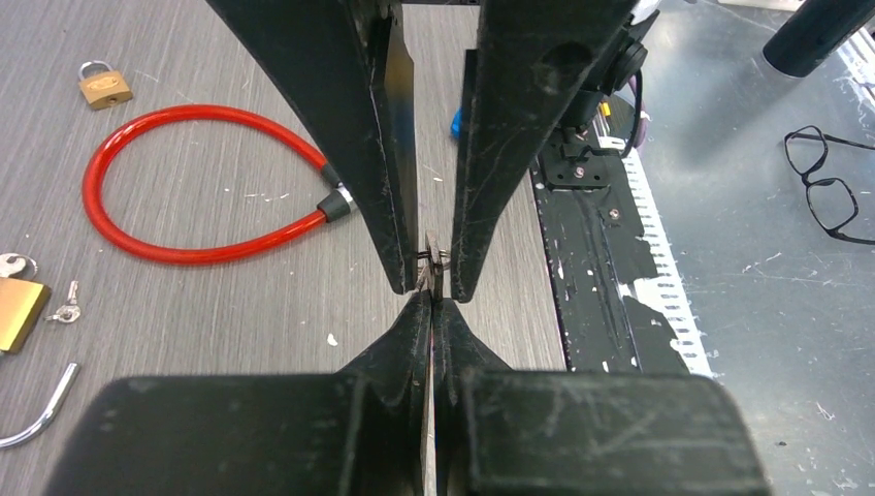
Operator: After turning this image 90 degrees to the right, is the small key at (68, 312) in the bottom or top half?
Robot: Top
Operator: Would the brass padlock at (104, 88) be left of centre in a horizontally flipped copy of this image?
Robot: No
